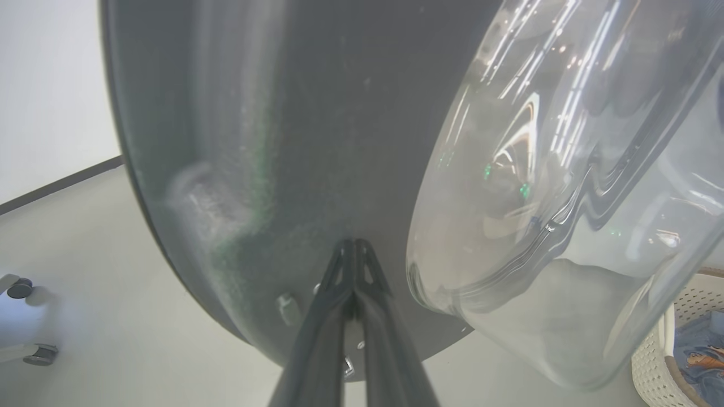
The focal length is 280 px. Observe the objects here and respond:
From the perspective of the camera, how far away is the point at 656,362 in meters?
0.427

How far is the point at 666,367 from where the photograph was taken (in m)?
0.414

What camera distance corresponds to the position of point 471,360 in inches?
19.93

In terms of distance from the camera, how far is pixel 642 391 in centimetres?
41.0
